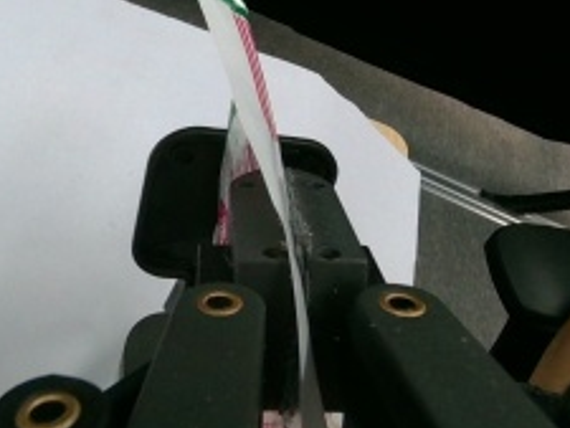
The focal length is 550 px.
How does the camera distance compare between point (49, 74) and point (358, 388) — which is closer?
point (358, 388)

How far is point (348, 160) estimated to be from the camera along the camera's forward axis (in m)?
0.443

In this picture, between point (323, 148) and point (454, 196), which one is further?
point (454, 196)

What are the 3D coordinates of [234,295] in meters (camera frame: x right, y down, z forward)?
(-0.007, 0.011, 0.075)

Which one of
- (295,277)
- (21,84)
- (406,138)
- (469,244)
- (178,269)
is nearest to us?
(295,277)

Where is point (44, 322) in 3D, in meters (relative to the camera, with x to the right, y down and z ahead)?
(-0.130, 0.059, 0.289)

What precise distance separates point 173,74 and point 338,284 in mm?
383

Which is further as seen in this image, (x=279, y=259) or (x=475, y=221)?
(x=475, y=221)

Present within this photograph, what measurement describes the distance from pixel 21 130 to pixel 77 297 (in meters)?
0.131

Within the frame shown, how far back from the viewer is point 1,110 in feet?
1.167

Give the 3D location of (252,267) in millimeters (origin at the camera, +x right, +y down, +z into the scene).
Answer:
(-5, 8, 86)

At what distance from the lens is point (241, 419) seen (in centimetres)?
5.5

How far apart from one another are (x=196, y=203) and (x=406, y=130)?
143.8 cm

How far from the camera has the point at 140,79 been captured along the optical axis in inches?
16.50

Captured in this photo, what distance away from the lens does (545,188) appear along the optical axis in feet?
5.368

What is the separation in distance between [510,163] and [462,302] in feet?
1.861

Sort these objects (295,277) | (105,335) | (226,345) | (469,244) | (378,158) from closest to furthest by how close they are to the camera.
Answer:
(226,345)
(295,277)
(105,335)
(378,158)
(469,244)

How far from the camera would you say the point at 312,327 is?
0.086m

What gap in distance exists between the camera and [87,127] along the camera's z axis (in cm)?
37.4

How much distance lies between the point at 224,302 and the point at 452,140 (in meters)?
1.629

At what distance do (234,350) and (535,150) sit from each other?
72.60 inches

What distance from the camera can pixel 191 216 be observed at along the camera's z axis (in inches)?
8.23

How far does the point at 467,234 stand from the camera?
1.413m
